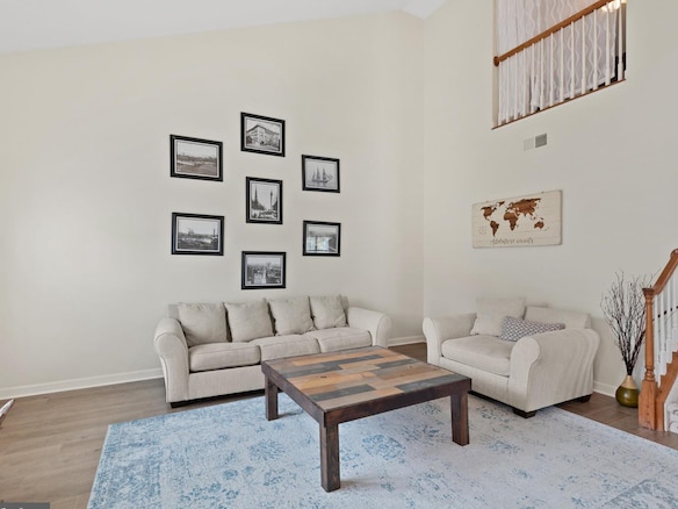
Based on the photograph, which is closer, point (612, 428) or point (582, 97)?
point (612, 428)

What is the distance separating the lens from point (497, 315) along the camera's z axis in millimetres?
3952

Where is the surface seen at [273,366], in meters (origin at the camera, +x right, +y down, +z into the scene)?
(-0.50, 0.84, 2.82)

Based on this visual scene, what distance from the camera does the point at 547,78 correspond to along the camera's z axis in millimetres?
4163

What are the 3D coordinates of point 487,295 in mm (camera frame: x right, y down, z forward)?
(1841, 514, 4736)

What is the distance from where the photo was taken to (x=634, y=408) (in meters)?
3.13

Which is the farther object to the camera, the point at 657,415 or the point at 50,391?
the point at 50,391

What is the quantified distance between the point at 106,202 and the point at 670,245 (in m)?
5.09

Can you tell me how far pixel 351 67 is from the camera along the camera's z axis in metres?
5.07

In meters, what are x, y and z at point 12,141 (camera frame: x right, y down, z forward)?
(-2.96, -1.03, 3.34)

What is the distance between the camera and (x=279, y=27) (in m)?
4.58

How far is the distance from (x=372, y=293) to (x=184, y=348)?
2.74 m

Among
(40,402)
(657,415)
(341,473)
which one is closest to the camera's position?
(341,473)

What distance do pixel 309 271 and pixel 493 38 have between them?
3.69m

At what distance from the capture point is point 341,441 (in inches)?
100

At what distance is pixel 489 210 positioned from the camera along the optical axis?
15.3 ft

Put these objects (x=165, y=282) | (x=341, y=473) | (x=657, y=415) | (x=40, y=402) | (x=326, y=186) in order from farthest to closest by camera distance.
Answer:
(x=326, y=186) → (x=165, y=282) → (x=40, y=402) → (x=657, y=415) → (x=341, y=473)

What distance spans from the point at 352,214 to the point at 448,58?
258 centimetres

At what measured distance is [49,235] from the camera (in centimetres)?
349

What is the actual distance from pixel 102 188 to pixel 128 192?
23 cm

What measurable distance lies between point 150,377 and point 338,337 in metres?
2.02

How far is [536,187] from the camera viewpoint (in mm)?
4145

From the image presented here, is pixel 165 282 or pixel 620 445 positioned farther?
pixel 165 282
